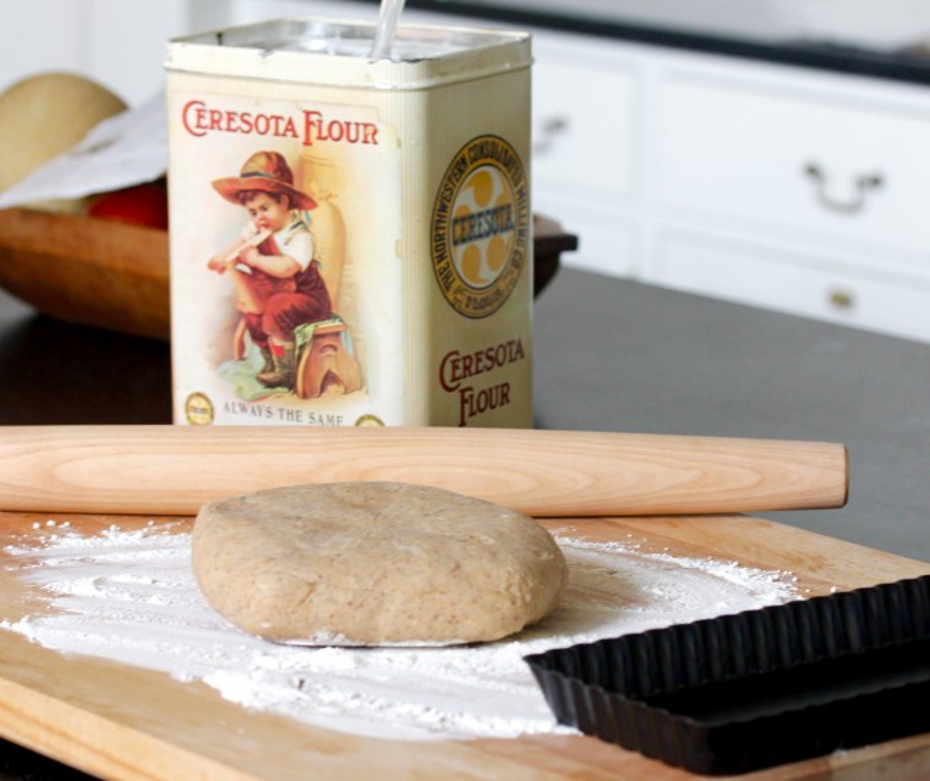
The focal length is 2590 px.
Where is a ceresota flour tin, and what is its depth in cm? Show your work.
Pixel: (349, 228)
Endpoints: (329, 22), (369, 422)
Apparent size = √((369 - 329)² + (422 - 22)²) = 402 px
True size ≈ 19.7 cm
Depth = focal length · true size / apparent size = 2590 · 19.7 / 402 = 126.9 cm
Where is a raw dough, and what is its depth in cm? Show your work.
Pixel: (374, 565)
Endpoints: (193, 557), (565, 574)
Apparent size = √((565 - 193)² + (574 - 557)²) = 372 px
True size ≈ 15.3 cm
Depth = focal length · true size / apparent size = 2590 · 15.3 / 372 = 106.5 cm
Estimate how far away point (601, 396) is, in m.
1.452
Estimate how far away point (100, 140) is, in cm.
158.5
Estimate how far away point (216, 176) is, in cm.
128.2
